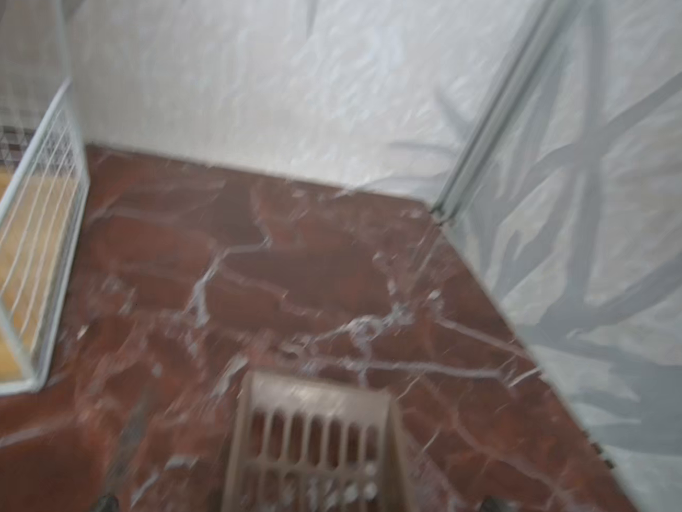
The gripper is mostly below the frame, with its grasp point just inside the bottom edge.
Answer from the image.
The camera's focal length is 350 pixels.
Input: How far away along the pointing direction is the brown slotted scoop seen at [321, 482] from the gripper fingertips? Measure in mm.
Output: 64 mm
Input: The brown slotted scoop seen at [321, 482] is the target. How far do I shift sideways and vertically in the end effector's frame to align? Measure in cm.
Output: 1.6 cm right, 7.0 cm down
